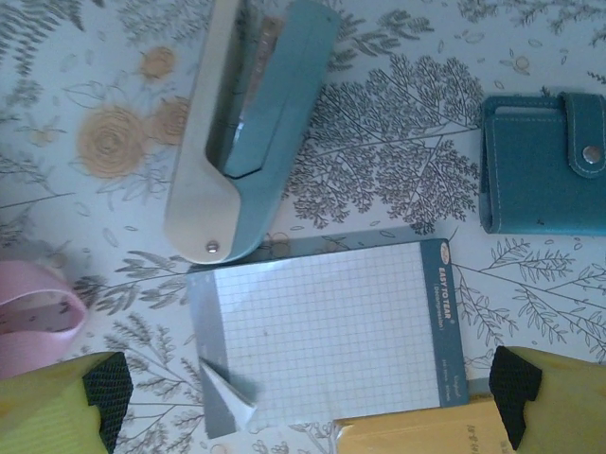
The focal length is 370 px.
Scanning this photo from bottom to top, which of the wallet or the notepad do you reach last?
the wallet
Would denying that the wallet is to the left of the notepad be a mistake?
no
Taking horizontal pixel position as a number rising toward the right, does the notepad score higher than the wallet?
no
